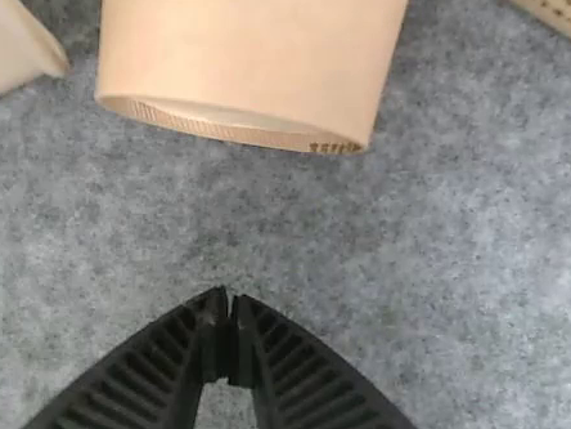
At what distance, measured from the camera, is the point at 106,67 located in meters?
0.099

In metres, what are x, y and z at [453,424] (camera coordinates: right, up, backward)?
(0.039, -0.049, -0.136)

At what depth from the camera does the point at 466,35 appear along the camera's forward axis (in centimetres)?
14.5

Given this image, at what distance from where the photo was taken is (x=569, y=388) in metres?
0.137

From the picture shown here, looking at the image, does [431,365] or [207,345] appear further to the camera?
[431,365]

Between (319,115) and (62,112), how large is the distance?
7.6 cm

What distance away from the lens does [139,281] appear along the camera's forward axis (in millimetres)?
136

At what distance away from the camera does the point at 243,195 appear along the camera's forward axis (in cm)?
13.9

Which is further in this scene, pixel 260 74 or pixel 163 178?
pixel 163 178

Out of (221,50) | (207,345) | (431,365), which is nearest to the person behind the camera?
(221,50)

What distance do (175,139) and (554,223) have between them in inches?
3.68

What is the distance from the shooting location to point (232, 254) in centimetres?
13.8

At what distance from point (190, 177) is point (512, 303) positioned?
82mm

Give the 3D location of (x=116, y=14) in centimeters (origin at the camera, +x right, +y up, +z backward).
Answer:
(-2.8, 3.3, -9.6)

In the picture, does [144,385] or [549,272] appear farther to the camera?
[549,272]

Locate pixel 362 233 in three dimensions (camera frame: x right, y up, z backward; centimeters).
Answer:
(1.8, -0.5, -13.9)

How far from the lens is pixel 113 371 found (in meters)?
0.100

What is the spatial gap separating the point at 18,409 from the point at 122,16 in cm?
9.3

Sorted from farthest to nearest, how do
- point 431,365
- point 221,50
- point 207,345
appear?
point 431,365 → point 207,345 → point 221,50

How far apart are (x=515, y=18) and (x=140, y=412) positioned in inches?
4.92

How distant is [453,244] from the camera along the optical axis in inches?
5.50

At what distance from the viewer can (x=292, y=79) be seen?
0.293 feet
